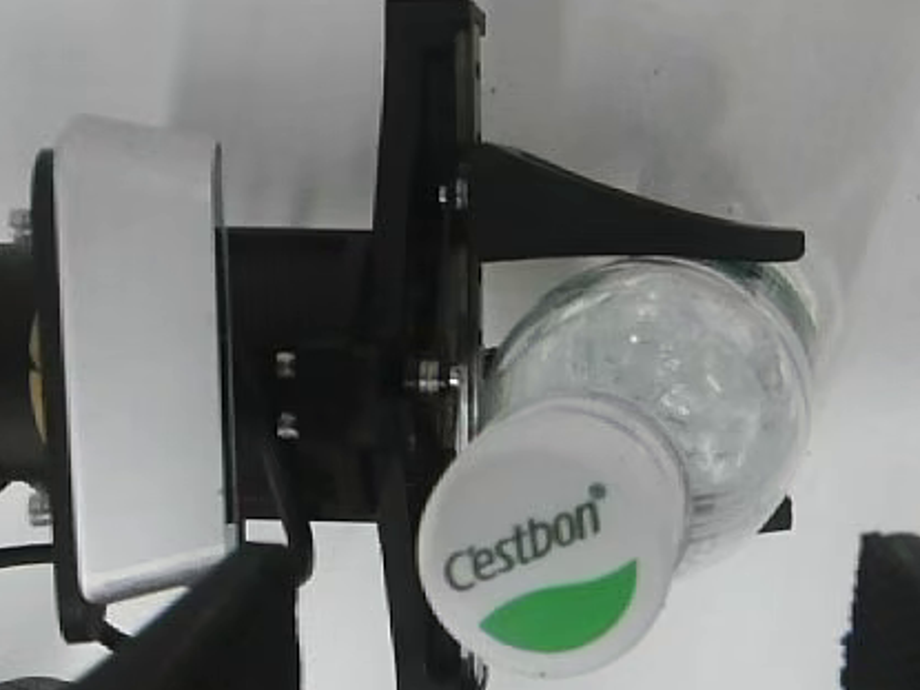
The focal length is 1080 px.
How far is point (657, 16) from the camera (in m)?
0.288
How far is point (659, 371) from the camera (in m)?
0.191
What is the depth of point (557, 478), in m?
0.130
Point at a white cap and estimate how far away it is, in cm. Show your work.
Position in the image: (555, 520)
Edges: (518, 671), (586, 397)
Span in the image = sqrt((586 - 518)^2 + (671 - 397)^2) = 282 px
Actual span: about 3.5 cm
Depth = focal length * actual span / span in the image = 1080 * 3.5 / 282 = 13.4 cm
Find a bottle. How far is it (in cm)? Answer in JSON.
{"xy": [579, 460], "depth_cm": 13.0}
